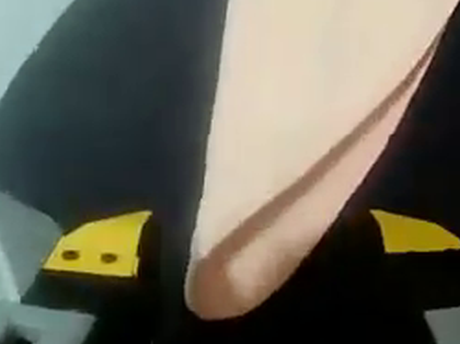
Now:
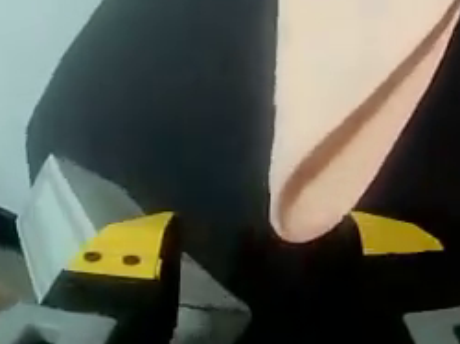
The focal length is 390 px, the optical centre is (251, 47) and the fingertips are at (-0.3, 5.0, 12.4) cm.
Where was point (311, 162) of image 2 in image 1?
[237, 237]
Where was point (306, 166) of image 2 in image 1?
[230, 241]
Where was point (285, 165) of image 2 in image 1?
[207, 238]
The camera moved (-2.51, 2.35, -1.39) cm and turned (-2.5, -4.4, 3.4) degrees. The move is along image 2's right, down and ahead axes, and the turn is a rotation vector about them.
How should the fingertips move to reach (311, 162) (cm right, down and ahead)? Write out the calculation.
Same point in image 1: (237, 237)
Lens distortion: too large to triangulate
Depth by eye ≈ 15.7 cm
Right of the camera ≈ 2.5 cm
Down from the camera ≈ 4.9 cm
From the fingertips = (right, down, depth) − fingertips = (2.5, 4.9, 15.7) − (-0.3, 5.0, 12.4) = (2.8, -0.1, 3.3) cm
Would closing now pinch that exact spot? no
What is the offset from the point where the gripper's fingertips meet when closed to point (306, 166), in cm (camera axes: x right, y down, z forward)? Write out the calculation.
Same point in image 1: (230, 241)
Lens distortion: too large to triangulate
Depth by eye ≈ 15.6 cm
Right of the camera ≈ 2.3 cm
Down from the camera ≈ 5.0 cm
From the fingertips = (right, down, depth) − fingertips = (2.3, 5.0, 15.6) − (-0.3, 5.0, 12.4) = (2.6, 0.0, 3.2) cm
Would closing now pinch that exact spot? no
